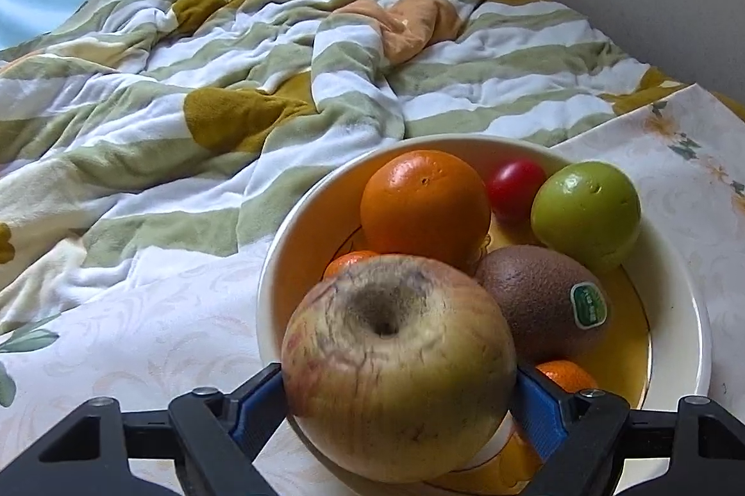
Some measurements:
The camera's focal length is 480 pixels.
### Do you think the big brownish apple seen at x=397, y=354 or the bowl seen at x=654, y=351 is closer to the camera?
big brownish apple

### Estimate the big brownish apple seen at x=397, y=354's real width, not how big it looks in the image. In cm, please. Number only.
6.3

### depth of the green apple seen at x=586, y=212
In cm, please. Number only.
20.0

